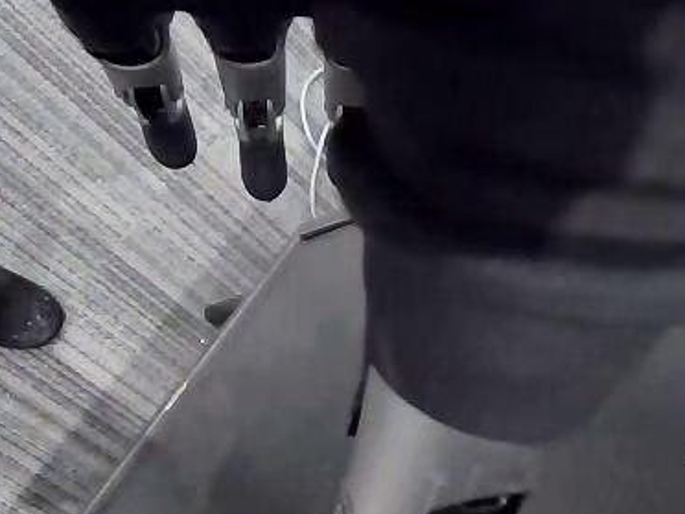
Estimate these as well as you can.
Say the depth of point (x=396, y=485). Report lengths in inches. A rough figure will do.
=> About 4 in from the camera.
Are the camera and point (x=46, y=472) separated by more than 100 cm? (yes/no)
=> No
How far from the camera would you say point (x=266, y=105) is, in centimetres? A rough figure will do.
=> Approximately 17 cm.
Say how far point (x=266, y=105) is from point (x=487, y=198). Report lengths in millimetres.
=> Straight line: 122 mm.
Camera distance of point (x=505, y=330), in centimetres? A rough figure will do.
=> It's about 7 cm away.
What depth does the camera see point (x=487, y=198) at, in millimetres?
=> About 61 mm.
